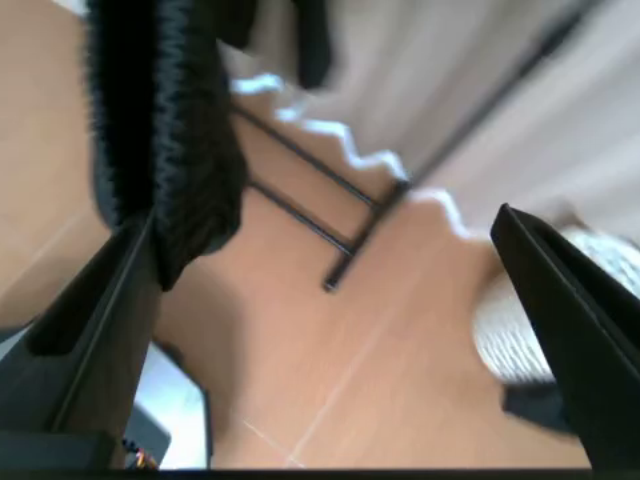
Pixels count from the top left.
pixel (235, 338) depth (from camera): 114 cm
pixel (322, 240)–pixel (32, 222) distance: 78 cm
distance from camera to pixel (407, 444): 114 cm
